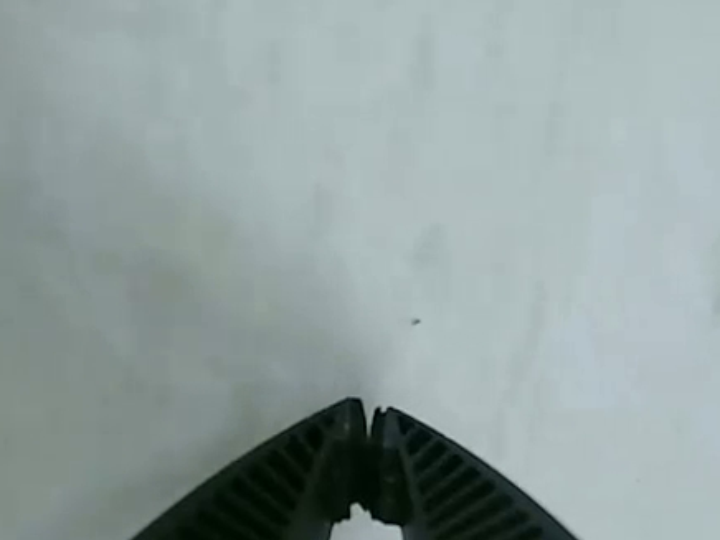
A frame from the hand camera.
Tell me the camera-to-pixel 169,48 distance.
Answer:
around 13.5 centimeters
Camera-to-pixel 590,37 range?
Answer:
around 15.5 centimeters
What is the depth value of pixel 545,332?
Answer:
around 15.7 centimeters
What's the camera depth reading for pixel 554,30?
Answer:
around 15.3 centimeters
